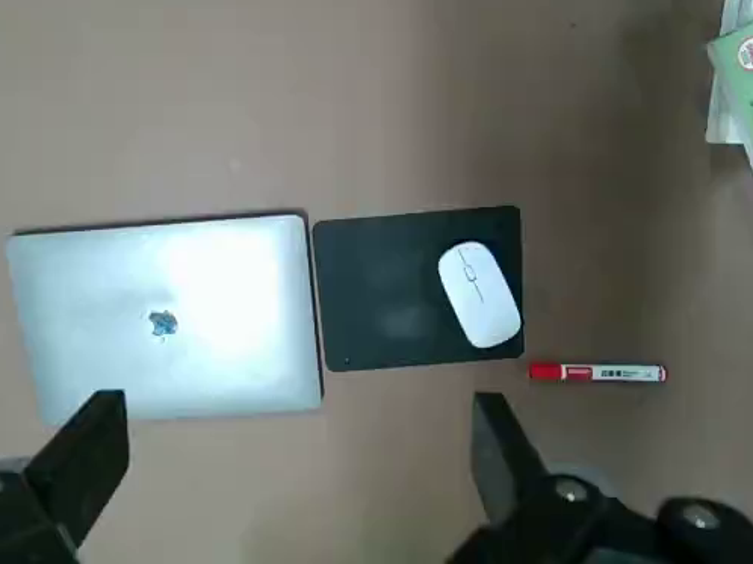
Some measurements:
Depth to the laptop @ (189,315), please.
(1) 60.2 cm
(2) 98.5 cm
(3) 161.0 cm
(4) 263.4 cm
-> (1) 60.2 cm
